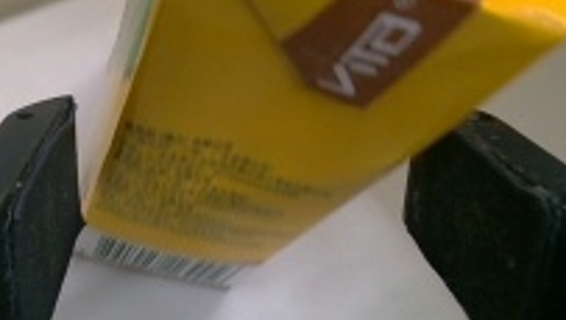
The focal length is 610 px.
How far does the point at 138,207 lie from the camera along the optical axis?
3.88 inches

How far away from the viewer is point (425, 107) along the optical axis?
0.239 feet

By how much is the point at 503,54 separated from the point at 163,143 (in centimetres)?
4.7

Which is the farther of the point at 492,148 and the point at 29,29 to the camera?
the point at 29,29

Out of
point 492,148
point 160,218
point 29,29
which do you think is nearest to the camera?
point 492,148

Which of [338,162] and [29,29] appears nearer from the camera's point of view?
[338,162]

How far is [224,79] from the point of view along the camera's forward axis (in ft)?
0.24

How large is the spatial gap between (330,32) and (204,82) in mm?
18

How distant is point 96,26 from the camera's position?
0.17 m

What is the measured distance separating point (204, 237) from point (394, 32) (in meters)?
0.07

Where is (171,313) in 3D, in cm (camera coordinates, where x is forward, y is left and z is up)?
(14.5, 2.7, -3.7)

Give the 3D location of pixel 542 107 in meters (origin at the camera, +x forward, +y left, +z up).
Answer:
(0.128, -0.050, 0.011)

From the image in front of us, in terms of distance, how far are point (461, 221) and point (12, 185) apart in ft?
0.20

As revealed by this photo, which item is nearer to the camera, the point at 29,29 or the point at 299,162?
the point at 299,162

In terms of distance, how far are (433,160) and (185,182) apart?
0.128 ft

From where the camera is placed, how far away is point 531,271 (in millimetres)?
79

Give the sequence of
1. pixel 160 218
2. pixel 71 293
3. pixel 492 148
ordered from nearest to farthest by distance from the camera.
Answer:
pixel 492 148 < pixel 160 218 < pixel 71 293

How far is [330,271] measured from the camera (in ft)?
0.54

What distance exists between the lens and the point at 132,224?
11.5cm

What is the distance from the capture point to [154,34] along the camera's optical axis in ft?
0.22

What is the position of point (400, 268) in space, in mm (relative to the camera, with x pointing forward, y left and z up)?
(172, -31, -29)

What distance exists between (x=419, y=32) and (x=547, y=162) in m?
0.03

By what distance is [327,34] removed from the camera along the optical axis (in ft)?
0.21
